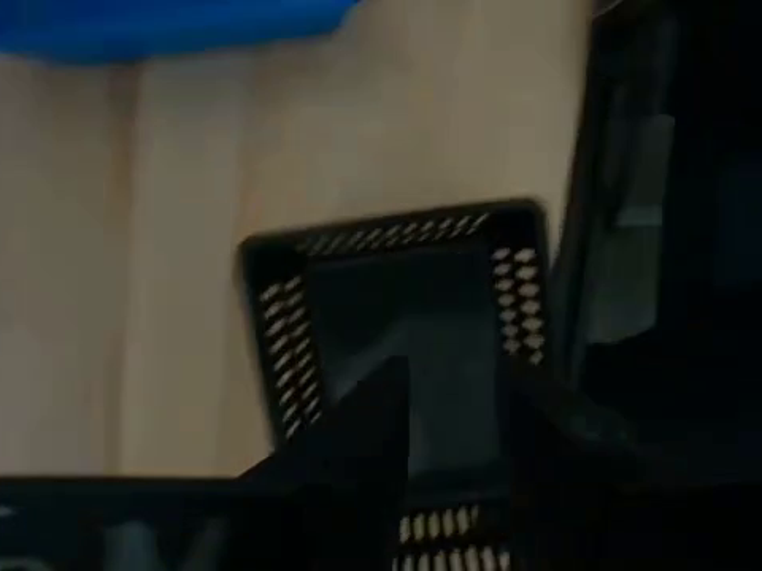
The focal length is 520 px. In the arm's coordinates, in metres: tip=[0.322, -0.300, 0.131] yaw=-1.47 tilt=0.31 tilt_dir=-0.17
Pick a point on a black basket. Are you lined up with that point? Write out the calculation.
Black basket: at (416, 284)
Where the gripper would land: (409, 315)
Gap right in the picture ≈ 0.004 m
Gap up in the picture ≈ 0.016 m
Picture right, in the arm's axes = (cos(yaw), sin(yaw)) = (cos(-1.47), sin(-1.47)) = (0.101, -0.995)
Picture up, in the arm's axes = (-sin(yaw), cos(yaw)) = (0.995, 0.101)
Move = gap right × picture right + gap up × picture up = 0.004 × (0.101, -0.995) + 0.016 × (0.995, 0.101) = (0.016, -0.002) m
Target = tip + move = (0.322, -0.300) + (0.016, -0.002) = (0.338, -0.302) m
Distance to move = √(0.016² + (-0.002)²) = 0.016 m
Lined up (within 0.02 m)? 0.016 < 0.02, so yes
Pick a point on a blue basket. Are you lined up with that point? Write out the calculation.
Blue basket: at (67, 30)
Where the gripper would land: (409, 315)
Gap right in the picture ≈ -0.121 m
Gap up in the picture ≈ 0.104 m
Picture right, in the arm's axes = (cos(yaw), sin(yaw)) = (cos(-1.47), sin(-1.47)) = (0.101, -0.995)
Picture up, in the arm's axes = (-sin(yaw), cos(yaw)) = (0.995, 0.101)
Move = gap right × picture right + gap up × picture up = -0.121 × (0.101, -0.995) + 0.104 × (0.995, 0.101) = (0.091, 0.131) m
Target = tip + move = (0.322, -0.300) + (0.091, 0.131) = (0.413, -0.169) m
Distance to move = √(0.091² + 0.131²) = 0.160 m
Lined up (within 0.02 m)? 0.160 ≥ 0.02, so no
